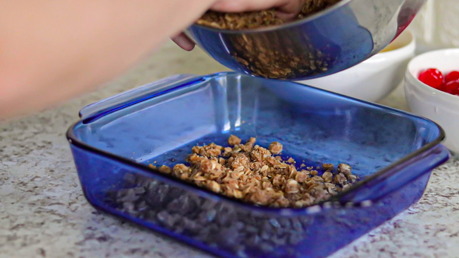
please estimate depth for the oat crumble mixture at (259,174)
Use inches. Maybe 25.9 inches.
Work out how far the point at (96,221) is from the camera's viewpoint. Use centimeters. That's 61.9 centimeters.
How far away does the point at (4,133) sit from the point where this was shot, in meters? I'd estimate 0.775 meters.
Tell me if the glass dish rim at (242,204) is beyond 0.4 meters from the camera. Yes
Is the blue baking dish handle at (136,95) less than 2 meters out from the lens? Yes
